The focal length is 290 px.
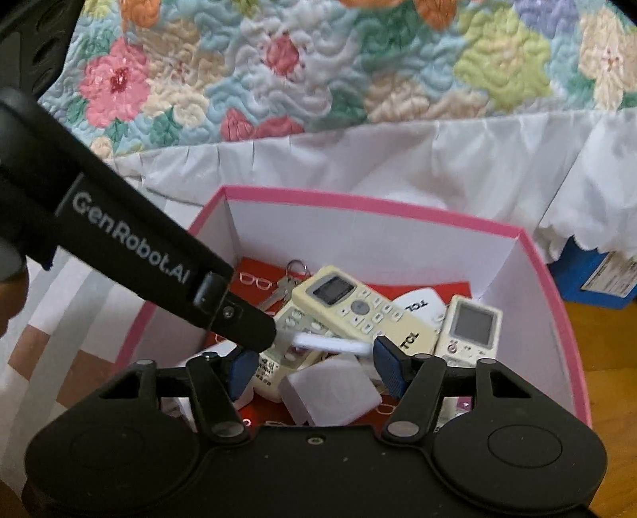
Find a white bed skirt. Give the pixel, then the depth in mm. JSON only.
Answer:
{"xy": [398, 159], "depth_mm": 298}

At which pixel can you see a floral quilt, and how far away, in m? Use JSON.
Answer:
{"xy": [279, 79], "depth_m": 0.242}

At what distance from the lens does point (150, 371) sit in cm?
7.9

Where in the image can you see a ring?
[289, 265]

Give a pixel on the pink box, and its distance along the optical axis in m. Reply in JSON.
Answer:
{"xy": [358, 203], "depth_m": 0.240}

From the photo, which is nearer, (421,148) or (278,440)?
(278,440)

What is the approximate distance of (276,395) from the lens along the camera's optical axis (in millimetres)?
203

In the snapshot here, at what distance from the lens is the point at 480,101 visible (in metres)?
0.223

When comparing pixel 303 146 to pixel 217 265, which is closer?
pixel 217 265

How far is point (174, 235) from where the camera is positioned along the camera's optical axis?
60mm

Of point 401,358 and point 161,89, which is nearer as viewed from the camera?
point 401,358

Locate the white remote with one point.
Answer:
[331,343]

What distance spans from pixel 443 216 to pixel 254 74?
0.231 metres

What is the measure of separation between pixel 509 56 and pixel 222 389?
1.137 feet

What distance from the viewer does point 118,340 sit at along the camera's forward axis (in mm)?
261

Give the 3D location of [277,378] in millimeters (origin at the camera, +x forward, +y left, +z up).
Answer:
(208, 27, -74)

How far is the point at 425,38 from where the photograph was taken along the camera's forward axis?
0.186 meters

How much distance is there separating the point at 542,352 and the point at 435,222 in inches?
5.64

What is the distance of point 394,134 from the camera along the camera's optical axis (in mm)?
273

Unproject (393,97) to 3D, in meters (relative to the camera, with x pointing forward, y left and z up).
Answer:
(0.243, -0.076, 0.172)

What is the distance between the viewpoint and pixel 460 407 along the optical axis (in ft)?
0.589

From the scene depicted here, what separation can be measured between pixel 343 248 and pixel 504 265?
16.4 cm

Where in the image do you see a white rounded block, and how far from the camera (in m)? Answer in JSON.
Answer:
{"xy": [331, 391], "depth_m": 0.187}
